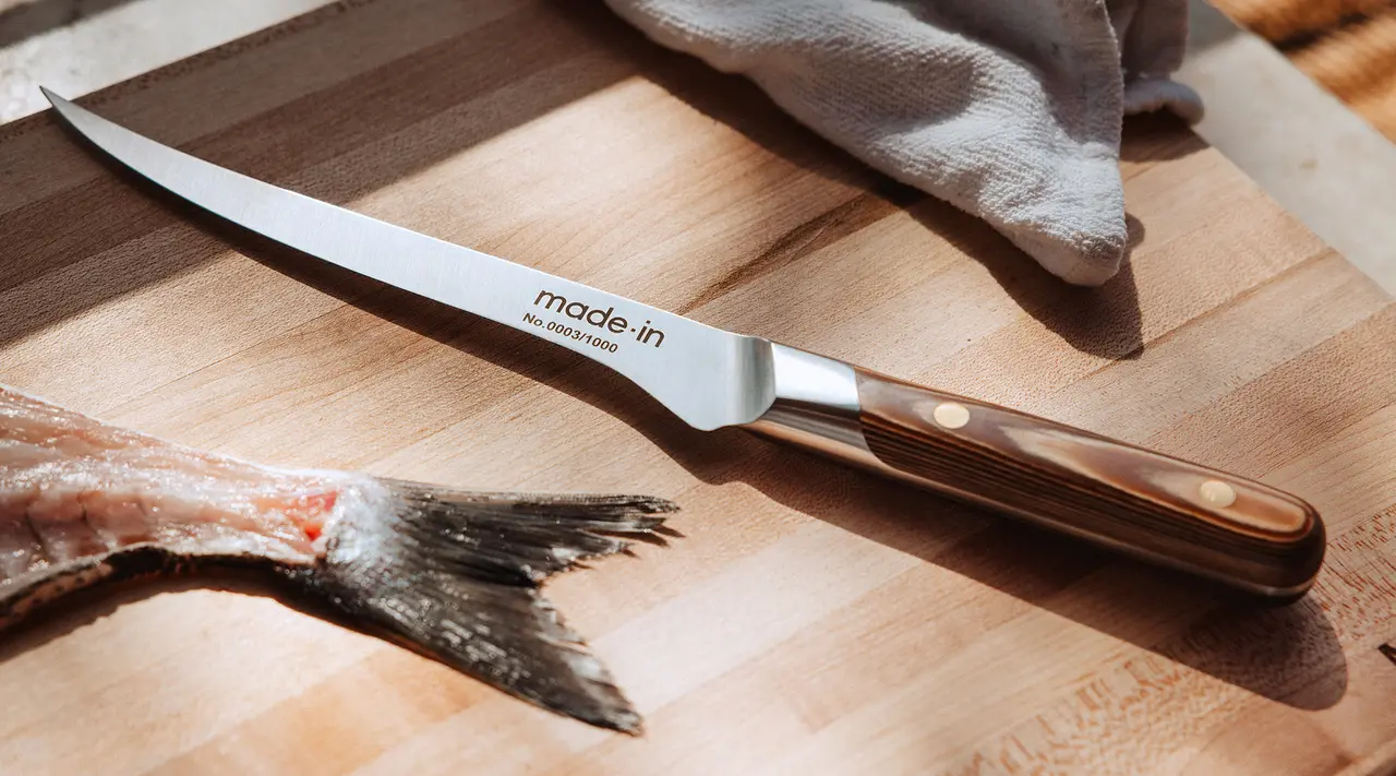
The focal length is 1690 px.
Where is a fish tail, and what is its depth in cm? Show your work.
Position in the image: (483, 586)
Edges: (327, 544), (637, 715)
Size in pixels = sqrt((637 - 327)**2 + (715 - 544)**2) = 354 px
True size ~ 7.5 cm
Distance from the camera = focal length * true size / size in pixels = 1690 * 7.5 / 354 = 35.8 cm
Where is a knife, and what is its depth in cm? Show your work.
Position in the image: (793, 391)
Edges: (40, 87), (1311, 566)
Size in pixels = sqrt((1311 - 40)**2 + (566 - 87)**2) = 1358 px
True size ~ 29.5 cm
Distance from the camera = focal length * true size / size in pixels = 1690 * 29.5 / 1358 = 36.7 cm
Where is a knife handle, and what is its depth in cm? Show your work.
Position in the image: (1068, 480)
Edges: (779, 396), (1320, 556)
Size in pixels = sqrt((1320 - 779)**2 + (556 - 396)**2) = 564 px
True size ~ 11.7 cm
Distance from the camera = focal length * true size / size in pixels = 1690 * 11.7 / 564 = 35.1 cm
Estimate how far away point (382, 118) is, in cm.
44.8
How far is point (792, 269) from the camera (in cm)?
42.1
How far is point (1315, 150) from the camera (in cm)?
51.1
